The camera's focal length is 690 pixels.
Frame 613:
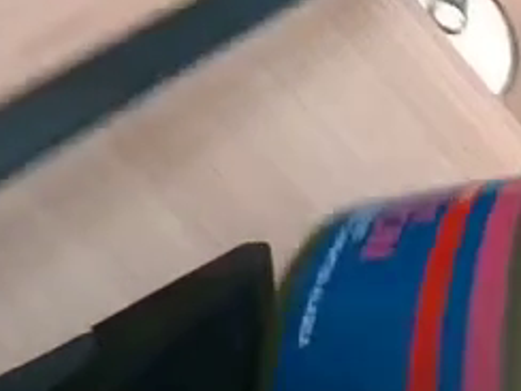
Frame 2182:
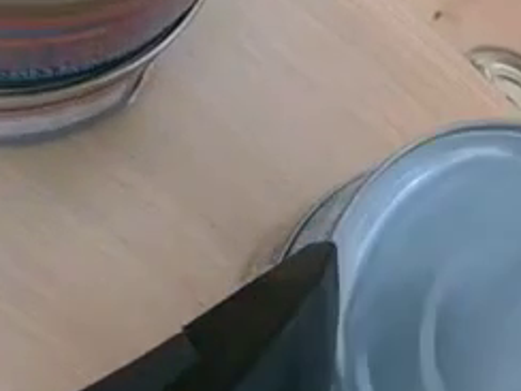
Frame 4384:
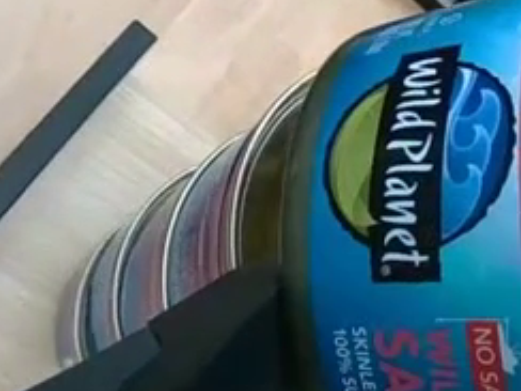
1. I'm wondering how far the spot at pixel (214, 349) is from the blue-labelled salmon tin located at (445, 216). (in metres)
~0.033 metres
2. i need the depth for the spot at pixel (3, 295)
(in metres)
Depth: 0.410 metres.
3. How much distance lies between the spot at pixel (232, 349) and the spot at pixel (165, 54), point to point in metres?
0.426 metres or so.
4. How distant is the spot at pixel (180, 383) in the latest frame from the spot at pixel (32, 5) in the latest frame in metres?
It comes to 0.430 metres.
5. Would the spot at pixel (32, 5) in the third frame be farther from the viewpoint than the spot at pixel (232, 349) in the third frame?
yes
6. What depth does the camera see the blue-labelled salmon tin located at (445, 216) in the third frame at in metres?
Roughly 0.087 metres from the viewpoint.
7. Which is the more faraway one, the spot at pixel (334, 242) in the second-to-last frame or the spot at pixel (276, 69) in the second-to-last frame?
The spot at pixel (276, 69) in the second-to-last frame is deeper.
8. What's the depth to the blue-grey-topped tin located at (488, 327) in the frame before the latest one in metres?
Roughly 0.121 metres from the viewpoint.
